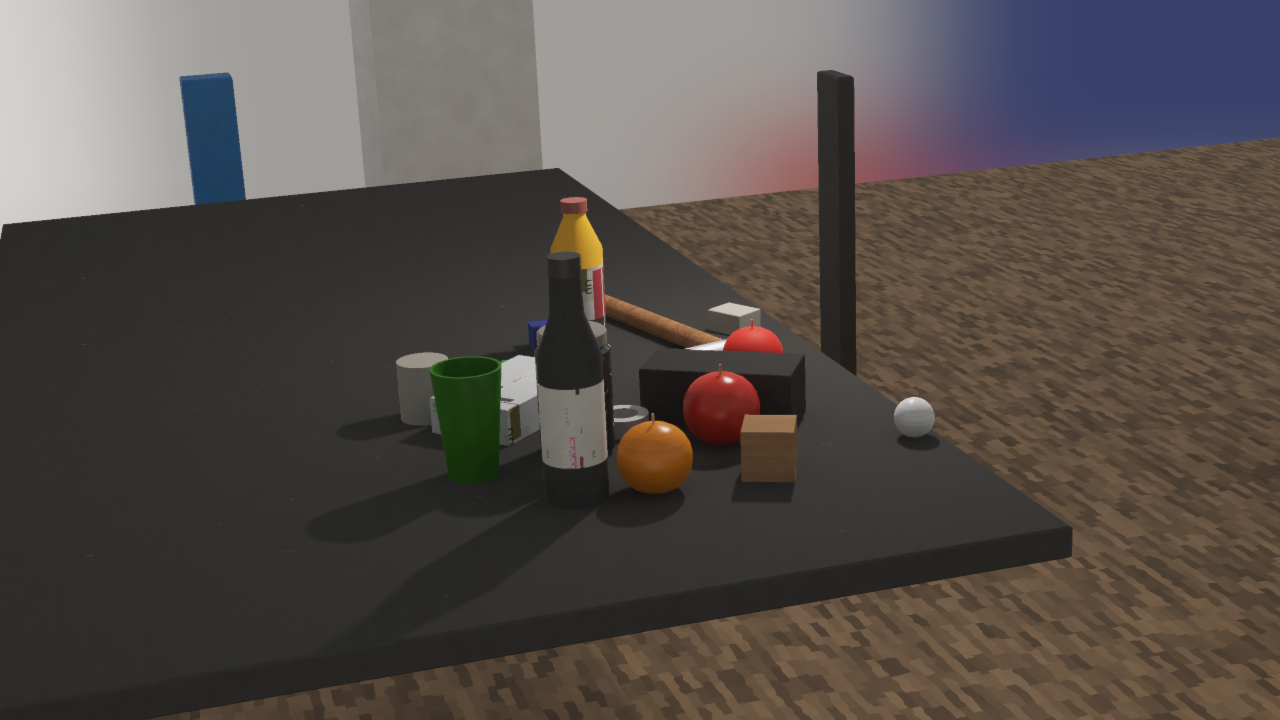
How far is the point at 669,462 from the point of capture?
63.97 inches

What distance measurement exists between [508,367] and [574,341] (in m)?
0.34

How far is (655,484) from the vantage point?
5.352ft

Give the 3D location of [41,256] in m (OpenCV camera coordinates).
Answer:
(-0.899, -0.155, 2.685)

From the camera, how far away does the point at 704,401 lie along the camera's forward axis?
5.715 ft

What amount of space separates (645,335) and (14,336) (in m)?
0.81

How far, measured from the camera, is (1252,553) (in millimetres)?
3438

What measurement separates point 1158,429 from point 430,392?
266.0 centimetres

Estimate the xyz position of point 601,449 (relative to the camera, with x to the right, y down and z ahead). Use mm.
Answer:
(-35, 81, 1627)

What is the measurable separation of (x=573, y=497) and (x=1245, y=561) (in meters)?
2.17

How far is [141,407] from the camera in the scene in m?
1.97

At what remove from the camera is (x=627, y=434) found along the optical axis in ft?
5.40

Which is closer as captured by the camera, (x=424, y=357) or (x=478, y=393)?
(x=478, y=393)

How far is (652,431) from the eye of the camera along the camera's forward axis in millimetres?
1635

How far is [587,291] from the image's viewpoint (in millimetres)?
2038

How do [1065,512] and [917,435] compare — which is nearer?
[917,435]

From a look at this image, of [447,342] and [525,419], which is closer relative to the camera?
[525,419]

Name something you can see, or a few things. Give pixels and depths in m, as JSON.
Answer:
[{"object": "cylinder", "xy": [416, 386], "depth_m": 1.859}, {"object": "cup", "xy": [469, 416], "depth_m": 1.676}]
